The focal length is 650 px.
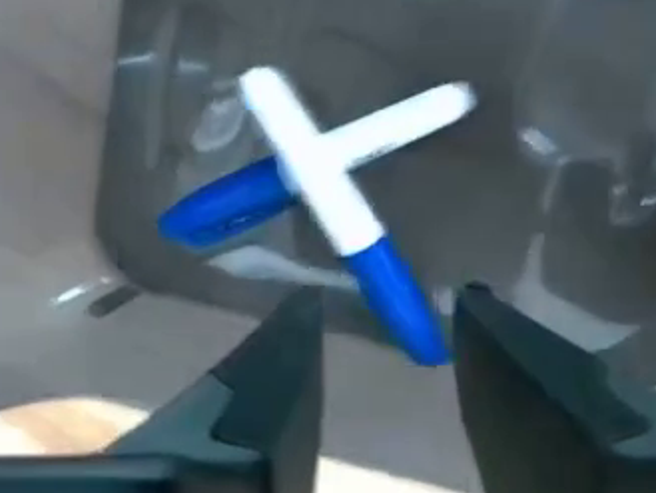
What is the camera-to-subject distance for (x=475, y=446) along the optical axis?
0.10 m

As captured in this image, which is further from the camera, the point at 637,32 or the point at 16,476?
the point at 637,32

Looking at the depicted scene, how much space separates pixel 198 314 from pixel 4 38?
105mm

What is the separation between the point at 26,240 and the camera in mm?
211

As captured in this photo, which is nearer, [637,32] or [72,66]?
[637,32]

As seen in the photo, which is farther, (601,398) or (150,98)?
(150,98)

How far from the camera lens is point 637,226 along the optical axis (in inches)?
6.84

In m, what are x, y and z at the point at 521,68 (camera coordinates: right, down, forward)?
(0.052, -0.048, 0.173)

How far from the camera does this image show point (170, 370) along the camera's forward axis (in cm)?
20.8

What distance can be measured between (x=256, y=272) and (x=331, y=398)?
0.145ft

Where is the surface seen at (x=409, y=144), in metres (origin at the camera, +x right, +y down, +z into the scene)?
(0.023, -0.029, 0.183)

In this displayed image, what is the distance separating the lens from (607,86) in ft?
0.56

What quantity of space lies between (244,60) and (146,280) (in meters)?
0.07

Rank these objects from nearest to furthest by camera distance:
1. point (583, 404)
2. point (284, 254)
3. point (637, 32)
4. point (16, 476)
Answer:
1. point (16, 476)
2. point (583, 404)
3. point (637, 32)
4. point (284, 254)

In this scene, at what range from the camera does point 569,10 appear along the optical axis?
168mm

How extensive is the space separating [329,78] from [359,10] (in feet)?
0.07

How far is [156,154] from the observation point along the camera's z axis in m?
0.20

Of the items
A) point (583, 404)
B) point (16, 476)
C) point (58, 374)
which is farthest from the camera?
point (58, 374)

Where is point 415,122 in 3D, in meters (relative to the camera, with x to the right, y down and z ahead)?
(0.023, -0.033, 0.171)

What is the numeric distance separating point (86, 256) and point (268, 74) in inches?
3.29

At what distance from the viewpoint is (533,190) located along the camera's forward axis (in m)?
0.18

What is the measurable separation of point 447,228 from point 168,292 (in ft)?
0.29

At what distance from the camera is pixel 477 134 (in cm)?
17.8
